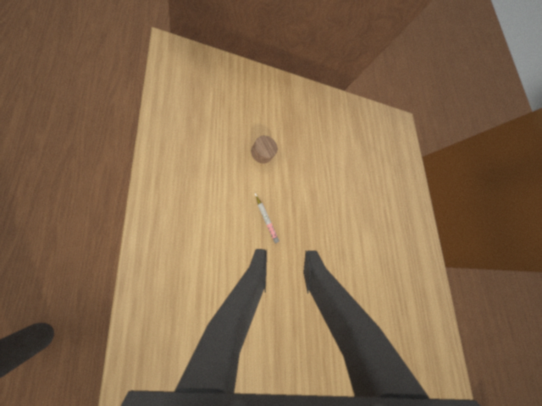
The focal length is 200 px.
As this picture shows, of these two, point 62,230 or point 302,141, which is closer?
point 302,141

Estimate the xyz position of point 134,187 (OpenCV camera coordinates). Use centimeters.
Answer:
(-19.5, -2.2, 29.3)

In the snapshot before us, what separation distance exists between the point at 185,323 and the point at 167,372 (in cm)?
5.6

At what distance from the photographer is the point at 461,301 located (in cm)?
148.1

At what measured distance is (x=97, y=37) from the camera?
945 millimetres

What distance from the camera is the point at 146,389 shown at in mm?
249

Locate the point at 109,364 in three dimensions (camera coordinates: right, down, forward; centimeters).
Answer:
(-19.0, 19.0, 24.2)

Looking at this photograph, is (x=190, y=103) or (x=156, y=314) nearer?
(x=156, y=314)

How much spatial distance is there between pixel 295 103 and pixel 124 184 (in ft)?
2.60

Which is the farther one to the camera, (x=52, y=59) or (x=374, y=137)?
(x=52, y=59)

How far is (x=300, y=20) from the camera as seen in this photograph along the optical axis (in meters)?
0.63

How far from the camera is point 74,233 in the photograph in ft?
2.49

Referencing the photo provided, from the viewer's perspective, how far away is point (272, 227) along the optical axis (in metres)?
0.35

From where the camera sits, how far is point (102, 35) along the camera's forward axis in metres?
0.95

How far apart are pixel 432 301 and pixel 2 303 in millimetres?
1238

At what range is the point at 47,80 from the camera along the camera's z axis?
0.83 m

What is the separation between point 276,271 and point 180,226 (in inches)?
6.65
